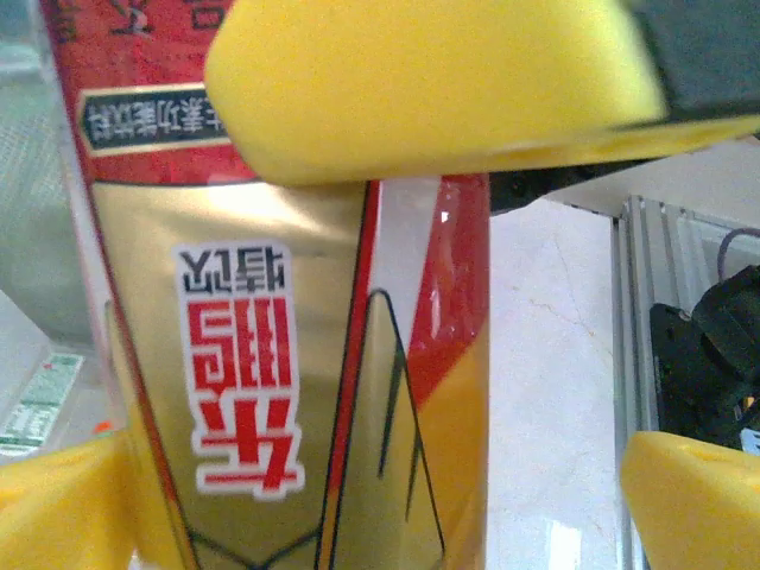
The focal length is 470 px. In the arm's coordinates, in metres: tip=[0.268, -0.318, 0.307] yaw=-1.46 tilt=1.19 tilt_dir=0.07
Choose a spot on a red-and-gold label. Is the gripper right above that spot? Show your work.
Red-and-gold label: at (298, 358)
Spot straight below the gripper: (388, 458)
Error right in the picture ≈ -0.016 m
Error up in the picture ≈ 0.000 m
Picture right, in the arm's axes = (cos(yaw), sin(yaw)) = (cos(-1.46), sin(-1.46)) = (0.111, -0.994)
Picture up, in the arm's axes = (-sin(yaw), cos(yaw)) = (0.994, 0.111)
Move = error right × picture right + error up × picture up = -0.016 × (0.111, -0.994) + 0.000 × (0.994, 0.111) = (-0.002, 0.016) m
Goal = tip + move = (0.268, -0.318) + (-0.002, 0.016) = (0.266, -0.302) m
Distance to move = √((-0.002)² + 0.016²) = 0.016 m
Lined up (within 0.02 m)? 0.016 < 0.02, so yes
